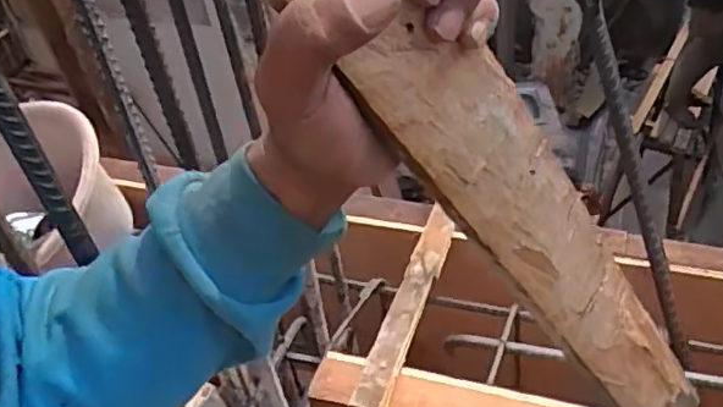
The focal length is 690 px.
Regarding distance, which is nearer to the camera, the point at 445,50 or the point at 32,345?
the point at 445,50

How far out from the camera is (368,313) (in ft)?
3.010

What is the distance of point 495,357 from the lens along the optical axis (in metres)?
0.781

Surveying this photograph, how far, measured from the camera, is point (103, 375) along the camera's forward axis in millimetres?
349

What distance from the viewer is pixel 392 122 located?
27.6 cm

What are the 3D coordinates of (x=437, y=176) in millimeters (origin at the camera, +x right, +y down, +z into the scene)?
(34, -12, 300)

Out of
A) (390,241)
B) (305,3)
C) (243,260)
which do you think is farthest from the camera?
(390,241)

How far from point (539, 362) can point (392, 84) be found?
605 mm

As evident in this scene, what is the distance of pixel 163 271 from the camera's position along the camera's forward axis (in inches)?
13.20

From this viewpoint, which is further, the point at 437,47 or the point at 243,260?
the point at 243,260

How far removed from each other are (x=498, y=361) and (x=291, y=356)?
0.244 meters

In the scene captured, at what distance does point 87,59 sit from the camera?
1.084 m

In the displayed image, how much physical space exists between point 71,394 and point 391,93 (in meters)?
0.219

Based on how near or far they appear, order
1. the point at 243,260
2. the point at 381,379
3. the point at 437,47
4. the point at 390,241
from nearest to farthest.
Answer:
1. the point at 437,47
2. the point at 243,260
3. the point at 381,379
4. the point at 390,241

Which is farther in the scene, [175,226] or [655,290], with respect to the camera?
[655,290]

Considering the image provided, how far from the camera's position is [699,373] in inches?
29.20

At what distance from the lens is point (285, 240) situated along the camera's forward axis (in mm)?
308

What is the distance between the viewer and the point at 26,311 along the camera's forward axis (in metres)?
0.371

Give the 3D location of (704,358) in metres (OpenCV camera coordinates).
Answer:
(0.384, 0.173, 0.755)

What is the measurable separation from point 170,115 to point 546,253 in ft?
0.844

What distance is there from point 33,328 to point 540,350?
57.1cm

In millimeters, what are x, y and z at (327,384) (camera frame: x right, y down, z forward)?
(-33, 186, 731)

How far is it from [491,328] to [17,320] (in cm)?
58.6
